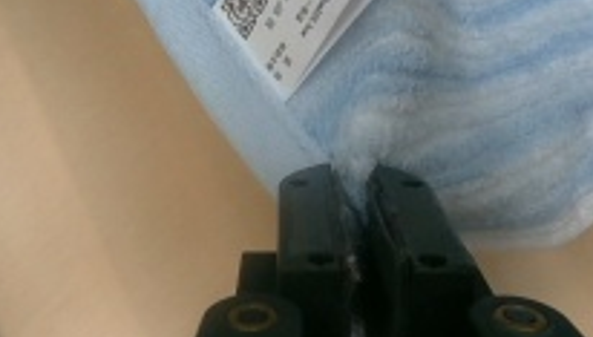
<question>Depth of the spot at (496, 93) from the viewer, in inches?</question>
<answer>7 inches</answer>
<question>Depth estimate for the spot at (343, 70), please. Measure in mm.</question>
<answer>155 millimetres</answer>
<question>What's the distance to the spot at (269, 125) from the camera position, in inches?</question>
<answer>7 inches</answer>
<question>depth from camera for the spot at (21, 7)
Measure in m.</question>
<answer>0.22 metres</answer>
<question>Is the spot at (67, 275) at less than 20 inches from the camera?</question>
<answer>yes</answer>
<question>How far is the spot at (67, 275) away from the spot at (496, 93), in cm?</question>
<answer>14 centimetres</answer>
